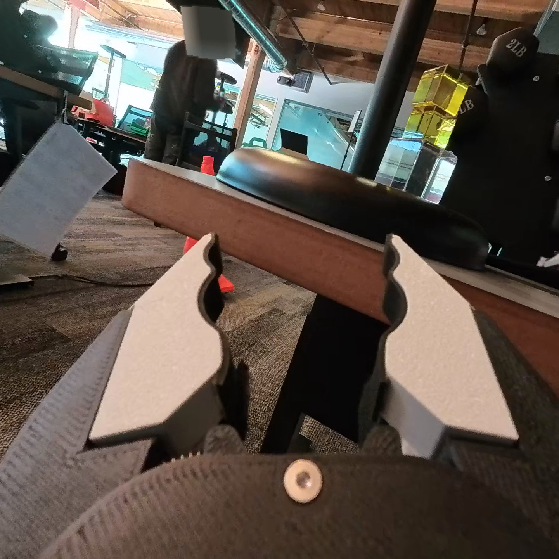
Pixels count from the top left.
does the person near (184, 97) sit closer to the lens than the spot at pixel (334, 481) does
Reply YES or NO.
NO
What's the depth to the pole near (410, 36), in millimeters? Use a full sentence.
Along the camera's viewing axis, the pole near (410, 36) is 240 millimeters out.
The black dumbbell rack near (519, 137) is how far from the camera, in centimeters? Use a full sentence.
From the viewpoint of this photo, the black dumbbell rack near (519, 137) is 39.6 centimeters away.
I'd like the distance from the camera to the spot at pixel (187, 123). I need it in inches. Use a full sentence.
From where the picture was taken, the spot at pixel (187, 123) is about 102.1 inches away.
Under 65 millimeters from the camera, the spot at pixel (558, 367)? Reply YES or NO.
NO
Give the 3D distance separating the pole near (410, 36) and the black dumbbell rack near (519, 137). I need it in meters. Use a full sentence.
The actual distance between the pole near (410, 36) and the black dumbbell rack near (519, 137) is close to 0.273 meters.
